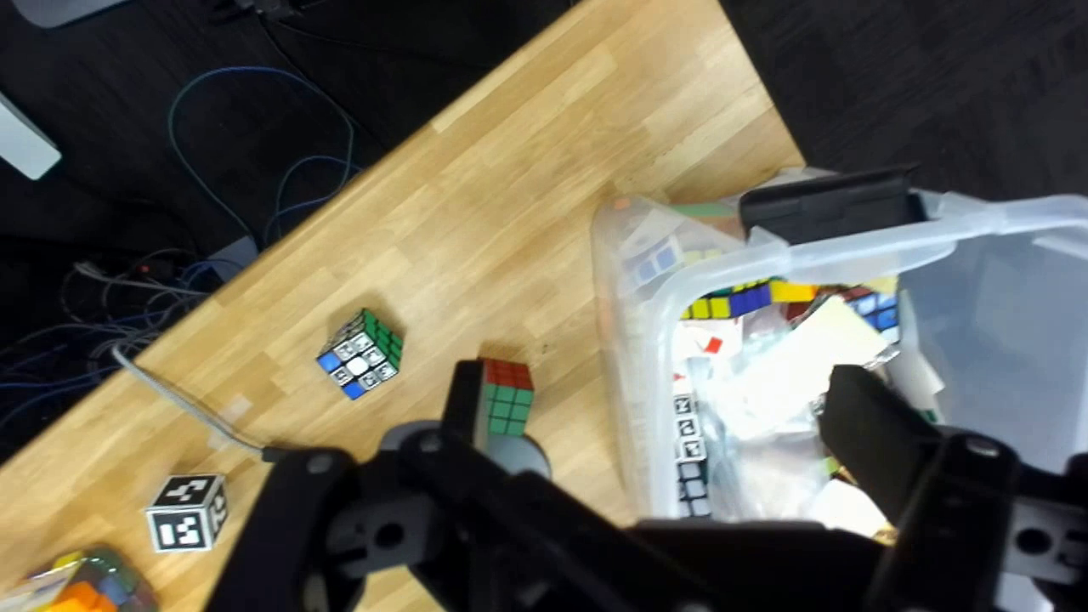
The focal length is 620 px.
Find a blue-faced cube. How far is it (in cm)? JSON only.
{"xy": [360, 354], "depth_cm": 56.7}
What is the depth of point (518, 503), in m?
0.091
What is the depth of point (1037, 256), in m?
0.421
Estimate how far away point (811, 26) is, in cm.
129.0
